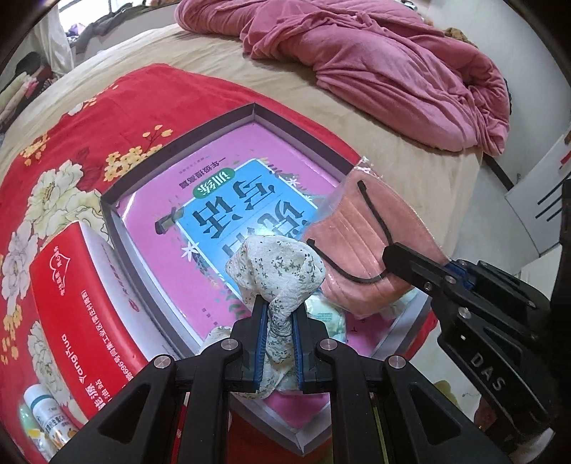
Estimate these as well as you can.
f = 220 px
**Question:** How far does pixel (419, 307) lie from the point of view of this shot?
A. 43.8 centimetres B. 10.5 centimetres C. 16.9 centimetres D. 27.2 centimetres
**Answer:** C. 16.9 centimetres

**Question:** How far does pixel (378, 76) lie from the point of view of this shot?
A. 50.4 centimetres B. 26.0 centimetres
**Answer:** B. 26.0 centimetres

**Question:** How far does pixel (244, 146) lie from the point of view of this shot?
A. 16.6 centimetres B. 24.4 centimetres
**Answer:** B. 24.4 centimetres

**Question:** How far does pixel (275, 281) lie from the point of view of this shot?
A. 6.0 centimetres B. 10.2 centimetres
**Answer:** B. 10.2 centimetres

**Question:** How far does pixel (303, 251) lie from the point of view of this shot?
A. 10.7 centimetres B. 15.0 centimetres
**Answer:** A. 10.7 centimetres

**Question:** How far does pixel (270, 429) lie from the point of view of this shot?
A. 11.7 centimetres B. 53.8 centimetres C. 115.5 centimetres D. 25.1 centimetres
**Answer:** A. 11.7 centimetres

